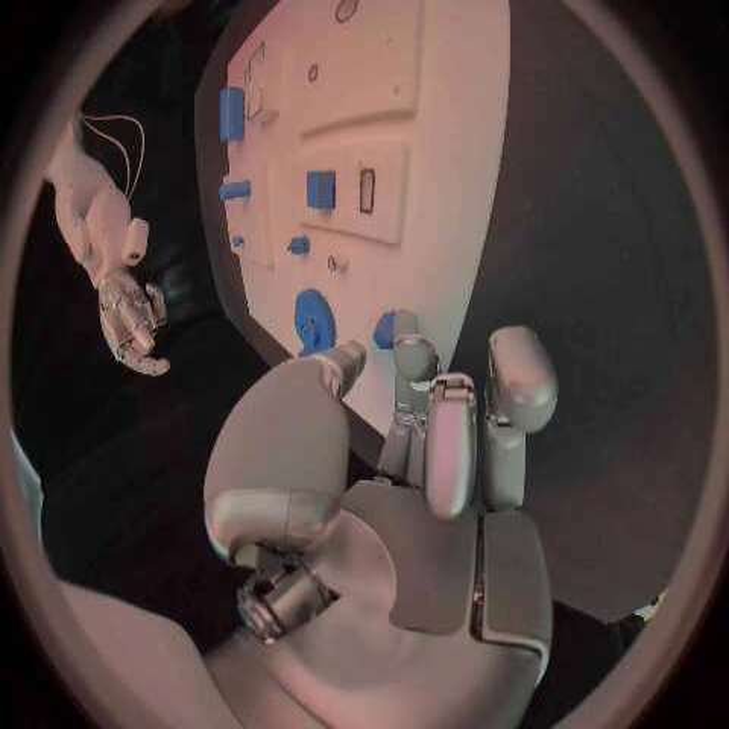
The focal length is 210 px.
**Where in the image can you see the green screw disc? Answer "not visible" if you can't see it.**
not visible

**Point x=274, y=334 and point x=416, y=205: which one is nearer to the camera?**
Point x=416, y=205

